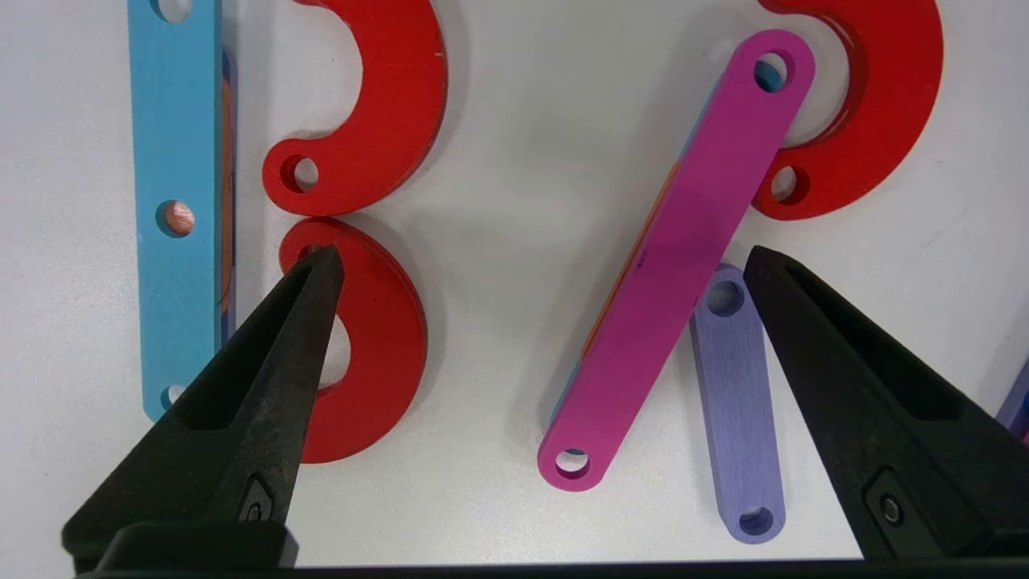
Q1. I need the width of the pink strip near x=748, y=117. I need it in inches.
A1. 0.8 inches

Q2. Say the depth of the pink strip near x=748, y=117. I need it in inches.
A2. 4.8 inches

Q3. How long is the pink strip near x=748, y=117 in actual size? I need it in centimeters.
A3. 12.9 centimeters

